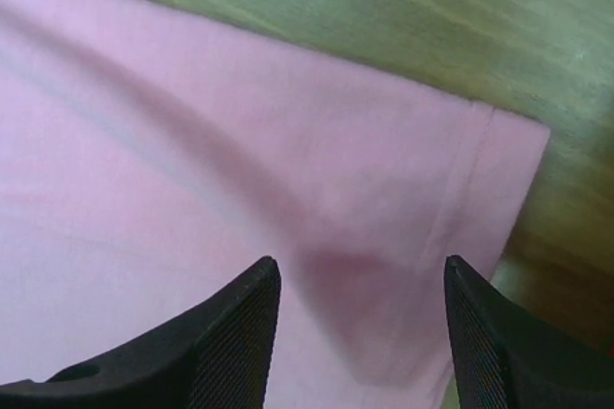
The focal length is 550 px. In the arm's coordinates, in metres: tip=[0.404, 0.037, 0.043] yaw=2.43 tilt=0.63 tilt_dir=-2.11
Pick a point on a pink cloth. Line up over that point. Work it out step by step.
Pink cloth: pixel (132, 146)
Spot straight below the gripper: (372, 236)
Error right in the image ≈ -0.079 m
Error up in the image ≈ 0.029 m
Image right, in the arm's axes = (cos(yaw), sin(yaw)) = (cos(2.43), sin(2.43)) = (-0.757, 0.653)
Image up, in the arm's axes = (-sin(yaw), cos(yaw)) = (-0.653, -0.757)
Move = error right × image right + error up × image up = -0.079 × (-0.757, 0.653) + 0.029 × (-0.653, -0.757) = (0.041, -0.074) m
Target = tip + move = (0.404, 0.037) + (0.041, -0.074) = (0.445, -0.037) m
Length of the move = √(0.041² + (-0.074)²) = 0.085 m
Lined up before the move (within 0.02 m)? 0.085 ≥ 0.02, so no
